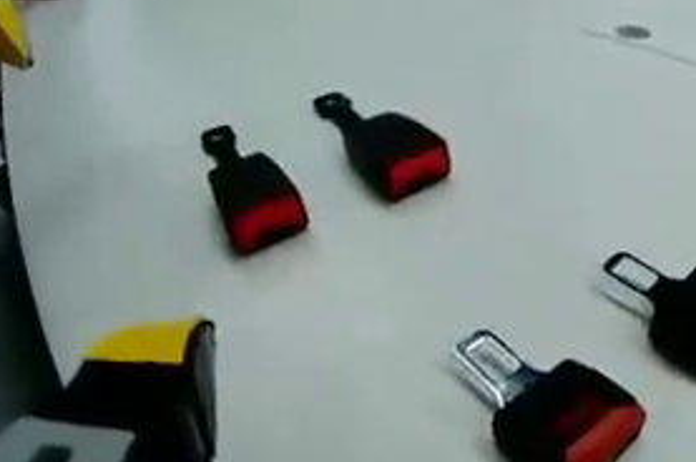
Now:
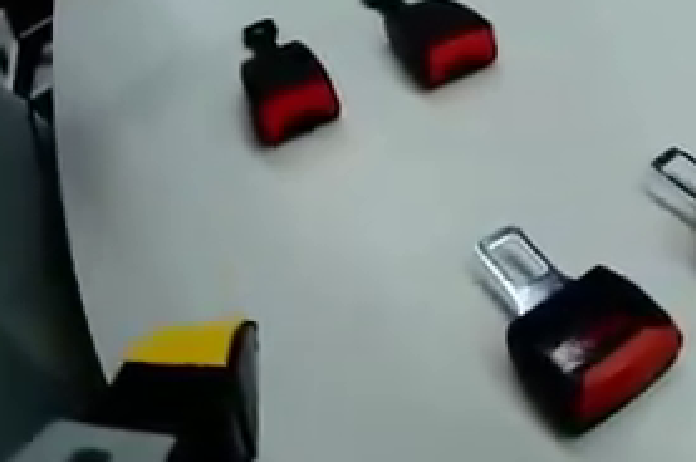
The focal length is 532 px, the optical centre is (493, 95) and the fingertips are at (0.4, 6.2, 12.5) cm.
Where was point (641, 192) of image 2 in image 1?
[594, 292]
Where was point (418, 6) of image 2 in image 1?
[374, 121]
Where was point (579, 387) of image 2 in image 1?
out of view
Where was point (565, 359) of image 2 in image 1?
[548, 440]
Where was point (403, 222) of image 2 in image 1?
[381, 328]
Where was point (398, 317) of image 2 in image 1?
[388, 414]
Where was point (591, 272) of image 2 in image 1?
[560, 365]
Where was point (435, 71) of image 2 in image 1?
[396, 186]
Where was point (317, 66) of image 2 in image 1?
[284, 178]
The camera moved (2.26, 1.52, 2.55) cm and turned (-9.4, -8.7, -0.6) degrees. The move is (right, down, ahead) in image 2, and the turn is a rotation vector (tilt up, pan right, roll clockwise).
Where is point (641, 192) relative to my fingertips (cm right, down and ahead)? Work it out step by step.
In image 1: (594, 292)
Lens distortion: small
Without the rotation = (594, 292) rotated by (9.4, 8.7, 0.6) degrees = (672, 205)
Shift in x = 672 - 641 = 31 px
Pixels from centre = 672 - 493 = 179 px
Depth = (focal length × move right - pixels from centre × move ahead) / shift = (532 × 2.26 - 179 × 2.55) / 31 = (1202.32 - 456.45) / 31 = 745.87 / 31 = 24.1 cm
Right of the camera ≈ 7.0 cm
Down from the camera ≈ 4.5 cm
From the fingertips = (right, down, depth) - fingertips = (7.0, 4.5, 24.1) - (0.4, 6.2, 12.5) = (6.6, -1.7, 11.6) cm
Between the fingers? no
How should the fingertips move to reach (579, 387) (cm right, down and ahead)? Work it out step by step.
In image 1: out of view, so can't triangulate
Depth by eye ≈ 14.6 cm
Right of the camera ≈ 2.7 cm
Down from the camera ≈ 9.1 cm
From the fingertips = (right, down, depth) - fingertips = (2.7, 9.1, 14.6) - (0.4, 6.2, 12.5) = (2.3, 2.9, 2.1) cm
Between the fingers? no
